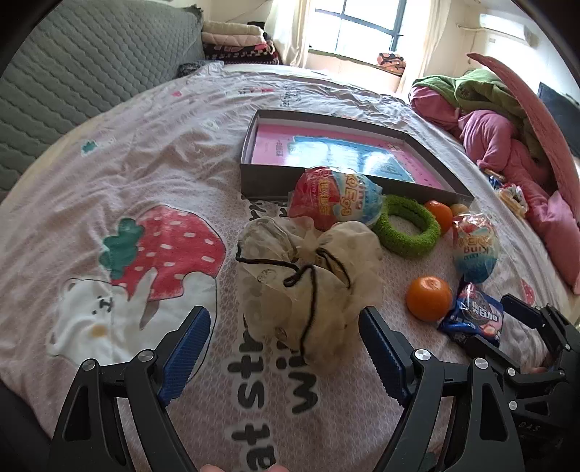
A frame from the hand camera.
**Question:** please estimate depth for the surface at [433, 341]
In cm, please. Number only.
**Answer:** 12.7

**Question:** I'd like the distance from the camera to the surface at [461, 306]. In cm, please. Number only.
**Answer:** 13.2

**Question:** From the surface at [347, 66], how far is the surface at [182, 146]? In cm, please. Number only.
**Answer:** 289.9

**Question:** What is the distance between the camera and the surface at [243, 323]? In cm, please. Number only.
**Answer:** 12.9

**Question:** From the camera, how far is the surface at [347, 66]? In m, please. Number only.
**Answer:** 2.024

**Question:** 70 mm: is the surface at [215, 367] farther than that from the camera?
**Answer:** Yes.

